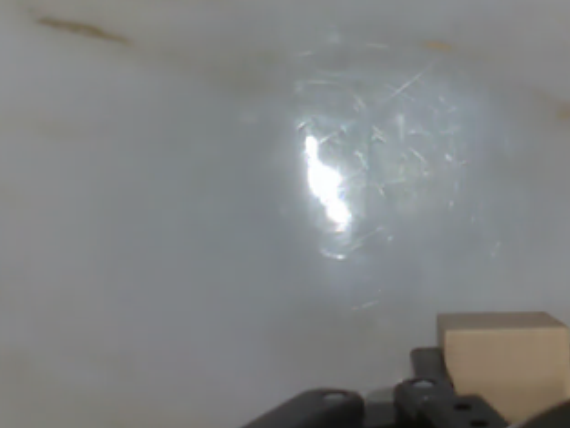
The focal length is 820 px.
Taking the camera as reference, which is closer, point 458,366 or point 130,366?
point 458,366

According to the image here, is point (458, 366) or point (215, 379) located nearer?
point (458, 366)

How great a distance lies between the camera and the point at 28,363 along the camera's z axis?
243mm

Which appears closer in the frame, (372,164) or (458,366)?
(458,366)

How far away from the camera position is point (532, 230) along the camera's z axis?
0.744 feet

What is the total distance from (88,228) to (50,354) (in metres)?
0.037

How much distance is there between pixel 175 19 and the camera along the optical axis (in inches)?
9.76

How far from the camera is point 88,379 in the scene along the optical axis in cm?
24.0

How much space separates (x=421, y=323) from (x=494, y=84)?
7.2cm

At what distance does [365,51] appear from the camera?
0.783ft

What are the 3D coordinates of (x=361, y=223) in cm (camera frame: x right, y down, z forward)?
(2.2, 0.3, 23.4)

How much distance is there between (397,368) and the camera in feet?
0.749

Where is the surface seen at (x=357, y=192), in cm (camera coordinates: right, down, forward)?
(2.1, -0.6, 23.5)

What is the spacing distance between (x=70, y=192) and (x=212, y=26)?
6.4cm

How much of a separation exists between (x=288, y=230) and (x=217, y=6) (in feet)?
0.232

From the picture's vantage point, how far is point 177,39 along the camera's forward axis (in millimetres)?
247

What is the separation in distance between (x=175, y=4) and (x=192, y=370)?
10.7cm

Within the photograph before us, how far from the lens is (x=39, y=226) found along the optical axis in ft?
0.811

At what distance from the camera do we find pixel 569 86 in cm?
22.9

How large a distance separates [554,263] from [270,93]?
0.311ft

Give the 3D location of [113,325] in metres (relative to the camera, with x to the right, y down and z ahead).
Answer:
(-0.048, 0.031, 0.241)
